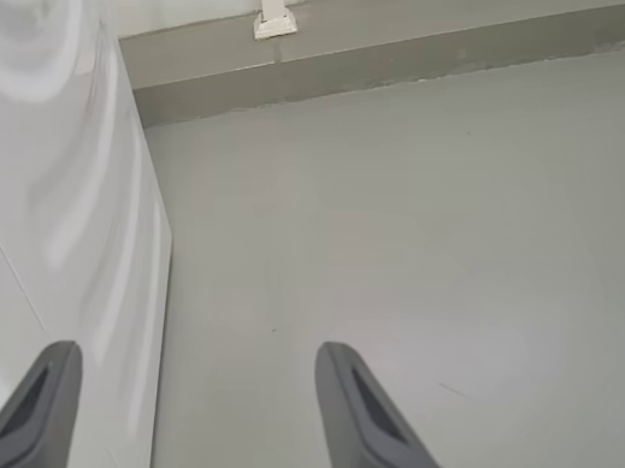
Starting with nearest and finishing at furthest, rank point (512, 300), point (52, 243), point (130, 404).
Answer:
point (52, 243), point (130, 404), point (512, 300)

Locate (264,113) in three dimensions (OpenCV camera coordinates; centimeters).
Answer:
(-8.7, -20.7, 107.0)

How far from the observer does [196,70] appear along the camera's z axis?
105.9 centimetres

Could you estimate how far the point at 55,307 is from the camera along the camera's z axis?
0.34 metres

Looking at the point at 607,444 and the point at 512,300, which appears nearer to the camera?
the point at 607,444

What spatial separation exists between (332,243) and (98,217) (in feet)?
1.20

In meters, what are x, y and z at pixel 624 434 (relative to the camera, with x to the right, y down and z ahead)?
(0.258, 0.171, 0.537)

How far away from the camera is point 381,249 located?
29.74 inches

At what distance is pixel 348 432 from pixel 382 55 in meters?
1.02

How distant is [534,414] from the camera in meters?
0.56

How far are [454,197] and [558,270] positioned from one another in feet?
0.56

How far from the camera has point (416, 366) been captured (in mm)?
608

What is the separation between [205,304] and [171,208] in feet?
0.73

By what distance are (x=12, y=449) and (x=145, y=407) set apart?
1.607 ft

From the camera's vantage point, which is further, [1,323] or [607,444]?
[607,444]

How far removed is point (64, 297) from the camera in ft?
1.18

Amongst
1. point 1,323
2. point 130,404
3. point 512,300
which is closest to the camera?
point 1,323

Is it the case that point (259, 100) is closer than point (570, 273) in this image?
No

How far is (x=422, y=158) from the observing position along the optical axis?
908 mm

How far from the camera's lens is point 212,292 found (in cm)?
71.1

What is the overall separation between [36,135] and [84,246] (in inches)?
3.79

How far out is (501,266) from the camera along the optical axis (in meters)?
0.71

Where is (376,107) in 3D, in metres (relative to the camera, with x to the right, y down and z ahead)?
(0.096, -0.201, 1.039)
